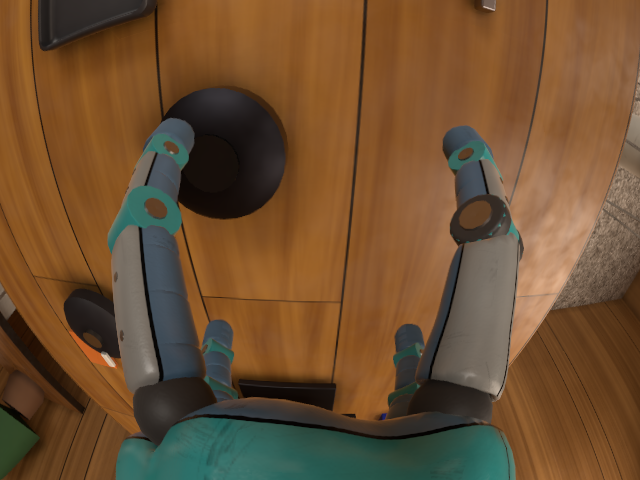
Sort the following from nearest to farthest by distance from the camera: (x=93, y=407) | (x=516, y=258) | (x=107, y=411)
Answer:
1. (x=516, y=258)
2. (x=107, y=411)
3. (x=93, y=407)

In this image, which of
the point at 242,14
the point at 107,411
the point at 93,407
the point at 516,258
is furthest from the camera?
the point at 93,407

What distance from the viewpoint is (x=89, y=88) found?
0.162 m

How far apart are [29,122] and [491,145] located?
40.7cm

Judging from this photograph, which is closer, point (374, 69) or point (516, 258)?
point (516, 258)

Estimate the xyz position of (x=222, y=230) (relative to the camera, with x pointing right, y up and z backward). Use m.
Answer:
(-0.080, 0.008, -0.236)

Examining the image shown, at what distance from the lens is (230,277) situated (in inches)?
10.41

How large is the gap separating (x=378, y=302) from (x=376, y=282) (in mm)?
27

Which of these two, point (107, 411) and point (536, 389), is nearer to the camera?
point (107, 411)

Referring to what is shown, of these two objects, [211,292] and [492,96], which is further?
[211,292]

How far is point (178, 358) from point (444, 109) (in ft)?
0.683

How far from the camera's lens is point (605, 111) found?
163mm

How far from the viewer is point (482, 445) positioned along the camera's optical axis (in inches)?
1.15

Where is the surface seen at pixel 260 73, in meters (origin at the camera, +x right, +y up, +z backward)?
(-0.039, 0.108, -0.169)

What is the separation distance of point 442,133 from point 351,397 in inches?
14.70

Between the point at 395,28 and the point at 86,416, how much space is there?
1.714 metres

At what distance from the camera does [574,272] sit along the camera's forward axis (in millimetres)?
1428

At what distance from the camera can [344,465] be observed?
26 millimetres

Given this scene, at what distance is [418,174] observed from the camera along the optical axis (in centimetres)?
20.9

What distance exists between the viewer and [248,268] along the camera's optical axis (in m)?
0.258

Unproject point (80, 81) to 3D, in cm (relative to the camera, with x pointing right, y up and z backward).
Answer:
(-19.0, 12.6, -15.8)

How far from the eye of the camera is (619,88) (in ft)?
0.485

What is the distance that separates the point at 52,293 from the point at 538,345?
208.9 centimetres
